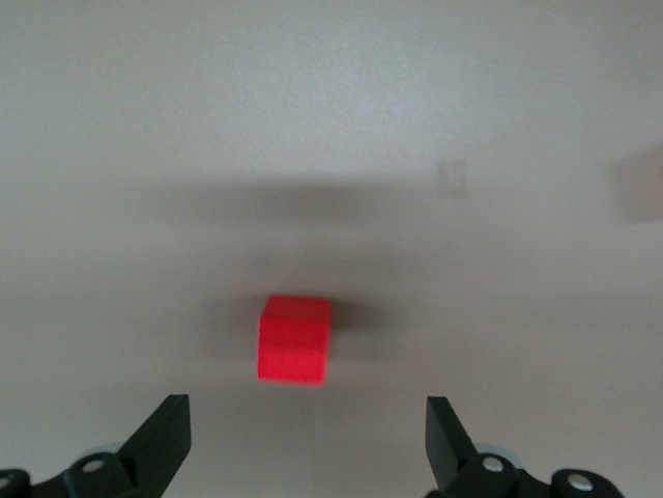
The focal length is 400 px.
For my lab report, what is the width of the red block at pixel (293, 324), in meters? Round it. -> 0.05 m
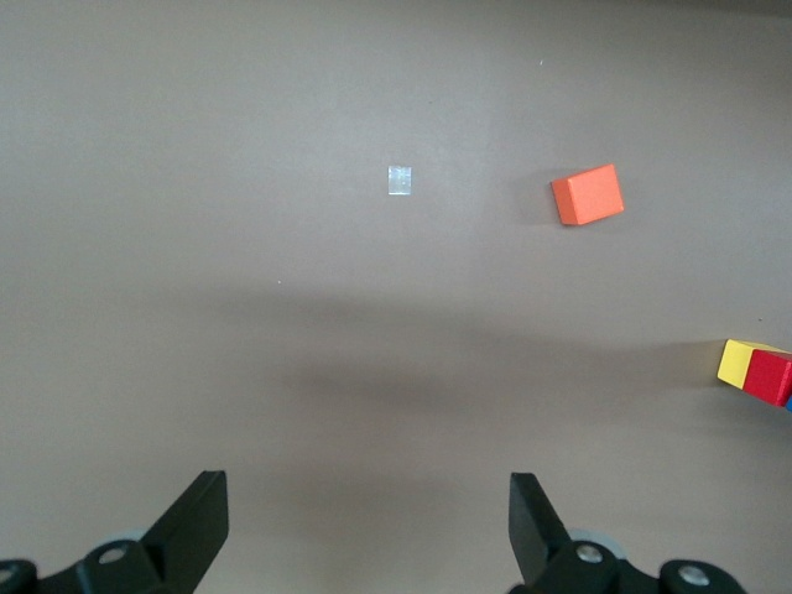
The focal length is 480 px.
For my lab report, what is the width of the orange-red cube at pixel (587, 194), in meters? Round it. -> 0.06 m
